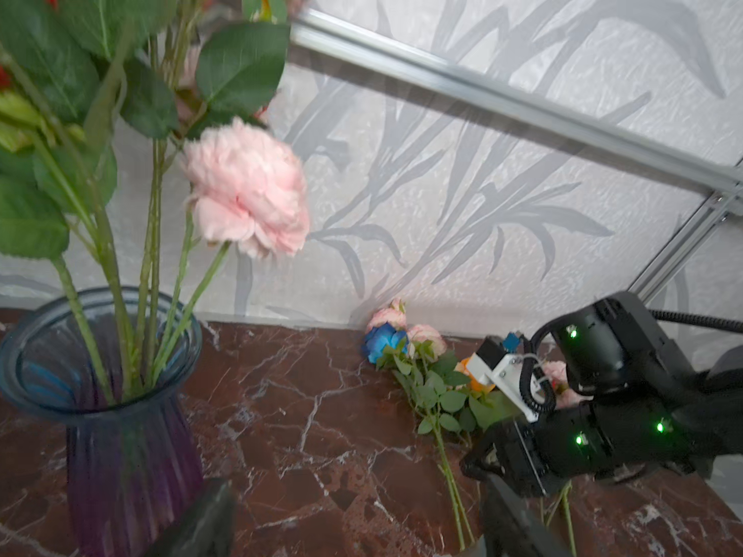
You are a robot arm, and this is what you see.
After trading the spots of the pink flower seen at column 244, row 171 and the blue rose seen at column 382, row 335, which way would the blue rose seen at column 382, row 335 have moved in the picture, left or right? Left
When packing items in order from the camera's right side to its left side, would the gripper be packed after the blue rose seen at column 382, row 335? Yes
